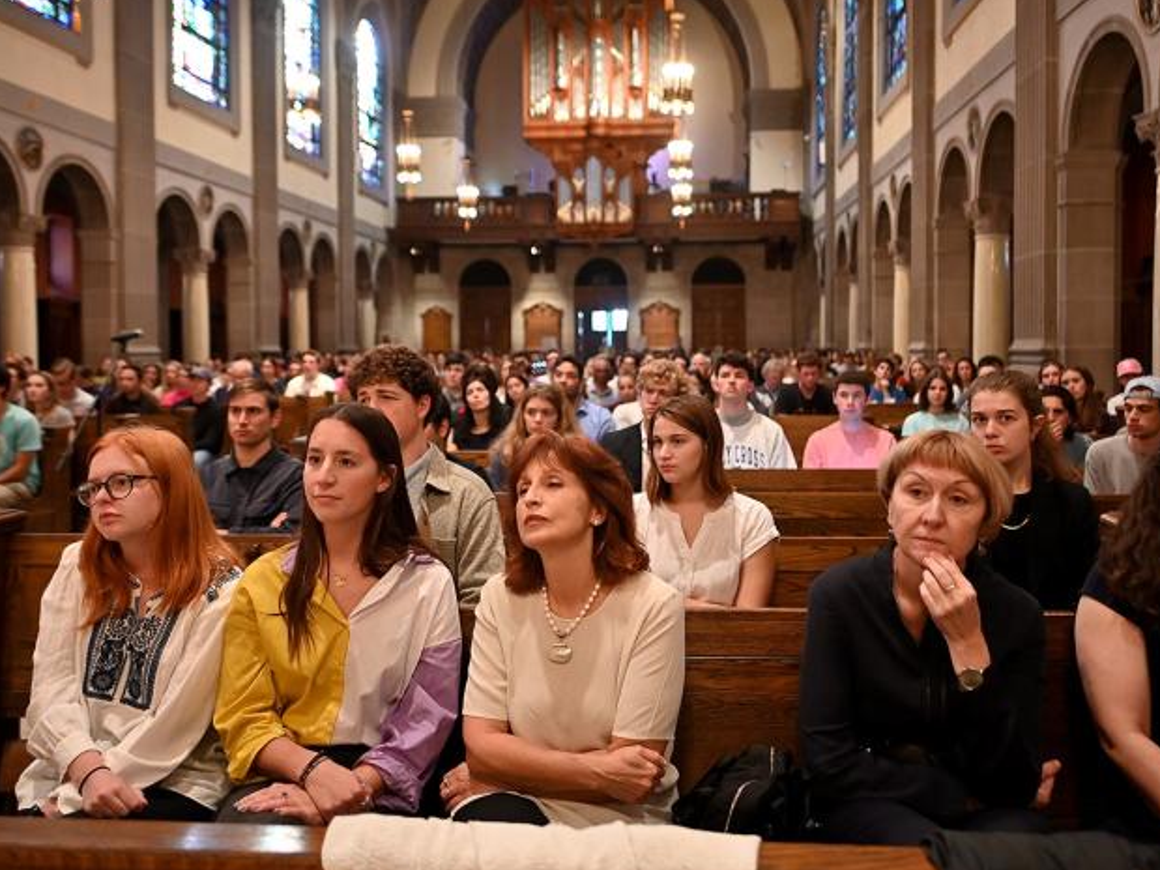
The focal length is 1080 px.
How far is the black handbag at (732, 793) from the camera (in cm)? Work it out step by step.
Edges: (674, 803), (806, 803)
Real size ≈ 26.9 cm
Apparent size = 806 - 674 = 132 px
Distance from the camera = focal length * real size / apparent size = 1080 * 26.9 / 132 = 220.1 cm
